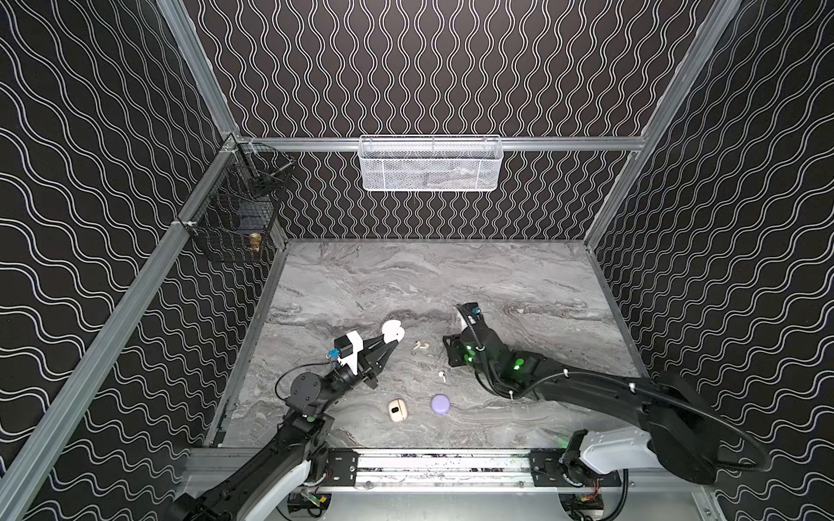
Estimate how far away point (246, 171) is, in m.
0.97
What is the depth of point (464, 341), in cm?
63.4
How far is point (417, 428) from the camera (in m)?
0.82
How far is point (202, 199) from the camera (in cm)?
77.0
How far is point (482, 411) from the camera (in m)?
0.84
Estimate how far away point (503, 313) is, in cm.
103.3
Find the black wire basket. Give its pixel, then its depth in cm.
(235, 207), 95.6 cm
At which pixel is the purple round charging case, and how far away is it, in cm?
(440, 403), 84.0 cm
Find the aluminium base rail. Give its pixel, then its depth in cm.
(408, 470), 77.1 cm
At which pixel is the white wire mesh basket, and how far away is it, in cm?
(420, 163), 103.9 cm
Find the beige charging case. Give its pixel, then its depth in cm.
(398, 405), 83.1 cm
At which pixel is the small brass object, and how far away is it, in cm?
(255, 237), 83.1 cm
